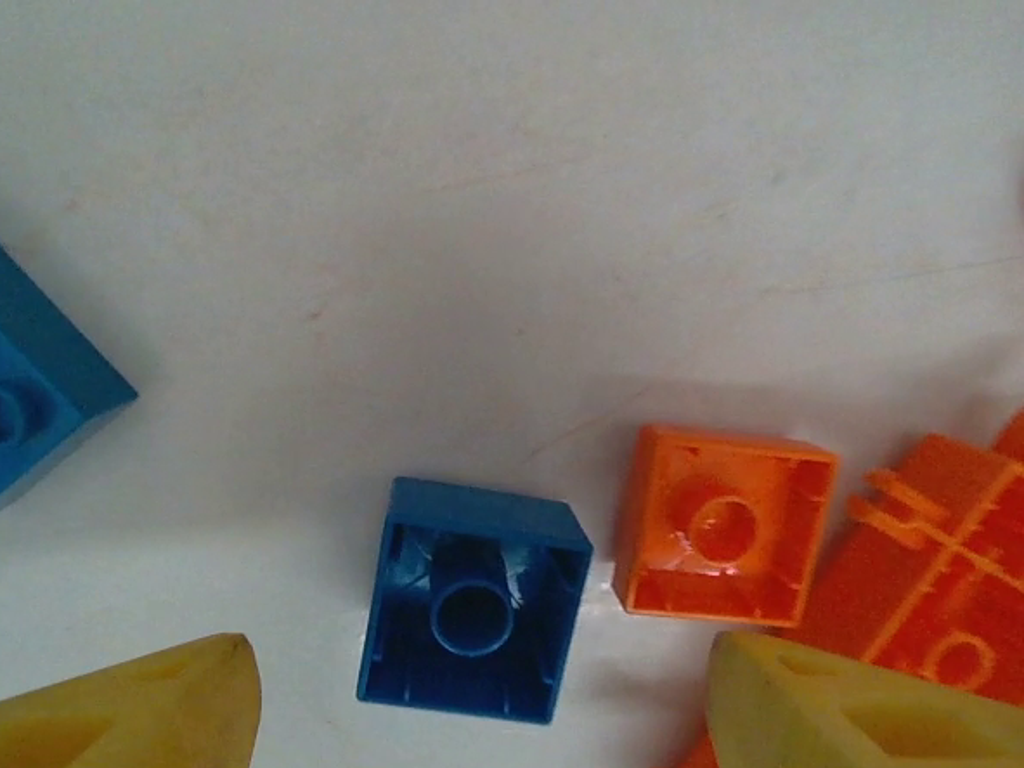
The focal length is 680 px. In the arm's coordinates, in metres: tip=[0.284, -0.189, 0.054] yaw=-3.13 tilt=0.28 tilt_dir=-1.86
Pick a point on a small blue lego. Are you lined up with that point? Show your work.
Small blue lego: at (473, 598)
Going straight down, the gripper lands at: (473, 621)
Gap right in the picture ~ 0.001 m
Gap up in the picture ~ 0.001 m
Picture right, in the arm's axes = (cos(yaw), sin(yaw)) = (cos(-3.13), sin(-3.13)) = (-1.000, -0.012)
Picture up, in the arm's axes = (-sin(yaw), cos(yaw)) = (0.012, -1.000)
Move = gap right * picture right + gap up * picture up = 0.001 * (-1.000, -0.012) + 0.001 * (0.012, -1.000) = (-0.001, -0.001) m
Goal = tip + move = (0.284, -0.189) + (-0.001, -0.001) = (0.283, -0.190) m
Distance to move = sqrt((-0.001)**2 + (-0.001)**2) = 0.001 m
Lined up (within 0.02 m)? 0.001 < 0.02, so yes
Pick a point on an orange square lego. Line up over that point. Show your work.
Orange square lego: at (721, 546)
Going straight down, the gripper lands at: (473, 621)
Gap right in the picture ~ 0.045 m
Gap up in the picture ~ 0.006 m
Picture right, in the arm's axes = (cos(yaw), sin(yaw)) = (cos(-3.13), sin(-3.13)) = (-1.000, -0.012)
Picture up, in the arm's axes = (-sin(yaw), cos(yaw)) = (0.012, -1.000)
Move = gap right * picture right + gap up * picture up = 0.045 * (-1.000, -0.012) + 0.006 * (0.012, -1.000) = (-0.045, -0.007) m
Goal = tip + move = (0.284, -0.189) + (-0.045, -0.007) = (0.239, -0.196) m
Distance to move = sqrt((-0.045)**2 + (-0.007)**2) = 0.046 m
Lined up before moving (within 0.02 m)? 0.046 >= 0.02, so no
